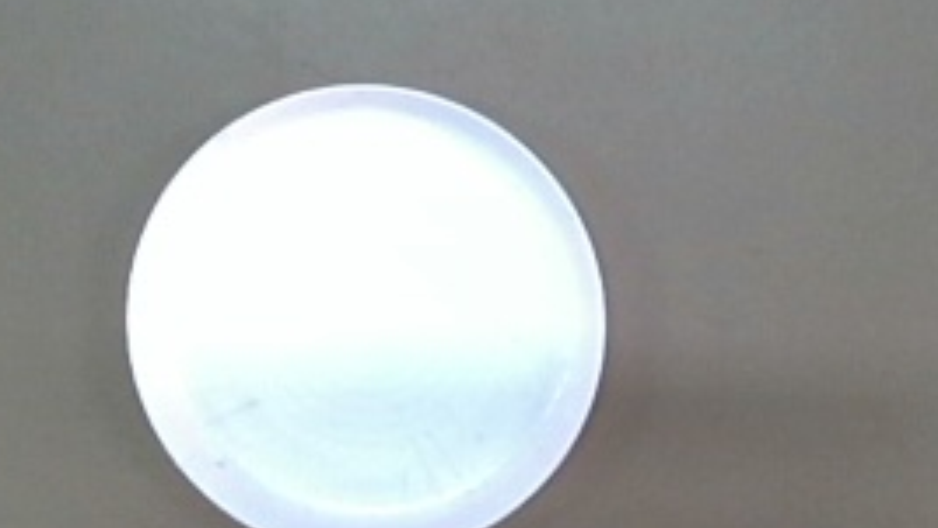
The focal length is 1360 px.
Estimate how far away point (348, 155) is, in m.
0.520
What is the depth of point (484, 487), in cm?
53.8
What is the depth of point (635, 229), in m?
0.530
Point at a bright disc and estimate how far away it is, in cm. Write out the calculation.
Location: (365, 319)
Edges: (127, 321), (607, 321)
Span in the image = 607 - 127 = 480 px
Real span: about 18.6 cm
Distance from the camera = focal length * real span / span in the image = 1360 * 18.6 / 480 = 52.7 cm
